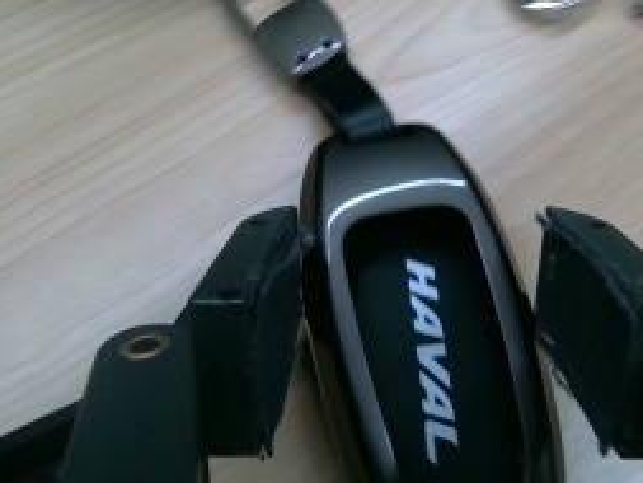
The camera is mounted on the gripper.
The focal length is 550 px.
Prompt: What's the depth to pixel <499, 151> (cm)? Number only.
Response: 13.3

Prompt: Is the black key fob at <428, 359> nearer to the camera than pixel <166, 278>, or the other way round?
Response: black key fob at <428, 359>

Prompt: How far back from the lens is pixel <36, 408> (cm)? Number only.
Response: 11.4

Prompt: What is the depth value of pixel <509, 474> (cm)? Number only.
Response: 8.0

